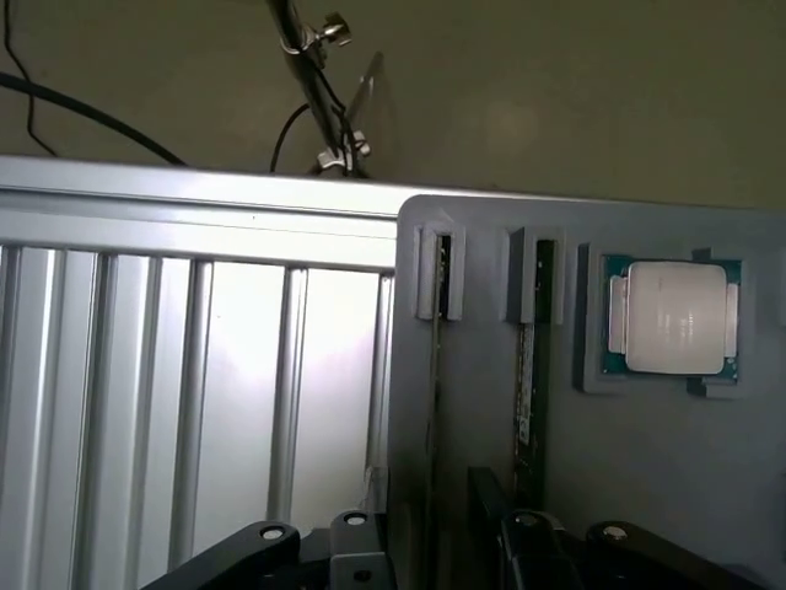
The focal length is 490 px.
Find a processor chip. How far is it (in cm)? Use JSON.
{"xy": [673, 318], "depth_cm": 18.2}
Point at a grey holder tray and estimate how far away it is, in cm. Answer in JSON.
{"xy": [638, 492], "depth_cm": 19.3}
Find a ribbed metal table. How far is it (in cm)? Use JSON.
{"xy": [184, 405], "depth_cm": 20.0}
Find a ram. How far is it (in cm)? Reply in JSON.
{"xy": [527, 392], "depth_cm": 18.5}
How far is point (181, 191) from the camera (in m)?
0.201
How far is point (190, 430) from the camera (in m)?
0.200
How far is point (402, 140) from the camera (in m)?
1.064
